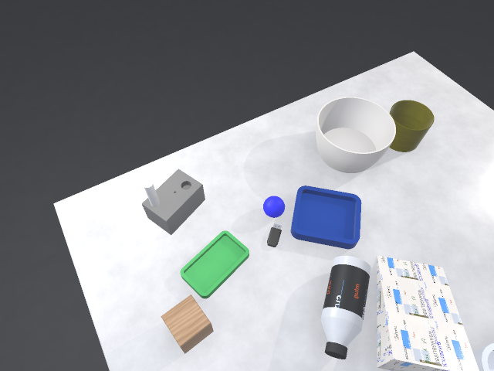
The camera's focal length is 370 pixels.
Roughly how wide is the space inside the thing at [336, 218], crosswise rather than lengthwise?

9 cm

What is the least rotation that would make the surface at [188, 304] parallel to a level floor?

0°

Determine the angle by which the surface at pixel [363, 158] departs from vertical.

3°

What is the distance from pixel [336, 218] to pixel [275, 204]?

12 cm

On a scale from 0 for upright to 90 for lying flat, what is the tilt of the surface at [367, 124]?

14°

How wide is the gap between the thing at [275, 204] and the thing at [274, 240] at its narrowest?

1 cm

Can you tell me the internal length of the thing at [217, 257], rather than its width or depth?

10 cm

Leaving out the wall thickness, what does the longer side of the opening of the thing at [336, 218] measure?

10 cm

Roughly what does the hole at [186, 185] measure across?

2 cm

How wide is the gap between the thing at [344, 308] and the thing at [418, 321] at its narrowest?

2 cm

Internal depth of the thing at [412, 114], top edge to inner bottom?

7 cm

